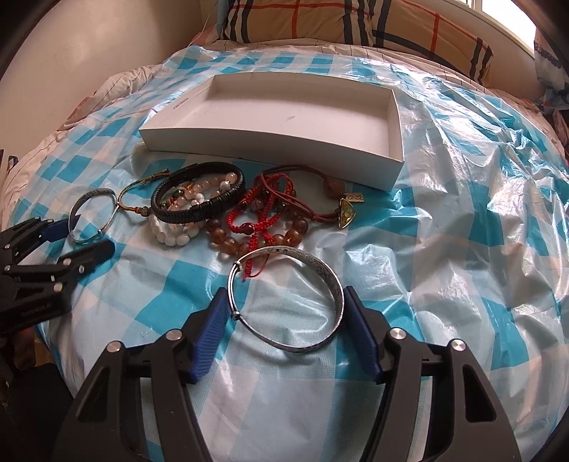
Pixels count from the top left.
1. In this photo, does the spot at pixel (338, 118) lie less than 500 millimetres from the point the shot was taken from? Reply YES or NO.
YES.
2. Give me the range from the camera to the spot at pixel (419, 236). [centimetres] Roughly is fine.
14 centimetres.
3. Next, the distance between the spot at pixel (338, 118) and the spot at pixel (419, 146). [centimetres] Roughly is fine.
11 centimetres.
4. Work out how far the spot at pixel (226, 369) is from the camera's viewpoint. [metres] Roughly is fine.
0.09 metres.
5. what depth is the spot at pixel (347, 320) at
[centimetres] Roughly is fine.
10 centimetres.
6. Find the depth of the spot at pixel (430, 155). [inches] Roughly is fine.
7 inches.
